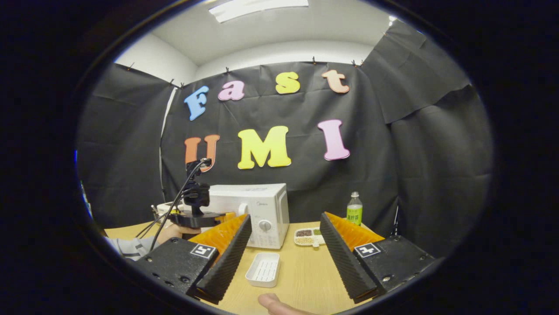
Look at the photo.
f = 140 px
Taking 60 in as the threshold, is the spot at pixel (381, 176) beyond it from the camera? True or false?
False.
Please tell me the depth of the spot at pixel (311, 56) as seen from the camera. I need it in inches.
About 38.4 in.
Which is farther away in this picture, the spot at pixel (345, 250) or the spot at pixel (371, 153)?
The spot at pixel (371, 153).
Less than 70 in between the lens and the spot at pixel (224, 168)? True or false?
True.
Give me the depth of the spot at pixel (226, 65). I need it in inches.
About 43.8 in.
